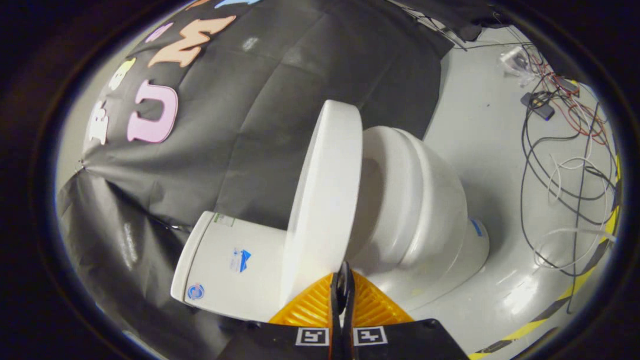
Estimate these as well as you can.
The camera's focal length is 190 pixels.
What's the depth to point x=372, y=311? About 7.7 cm.
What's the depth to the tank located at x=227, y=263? About 40.1 cm.
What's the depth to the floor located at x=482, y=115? About 45.0 cm.
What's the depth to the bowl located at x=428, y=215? About 15.0 cm.
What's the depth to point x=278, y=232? About 55.5 cm.
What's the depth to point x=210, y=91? About 56.5 cm.
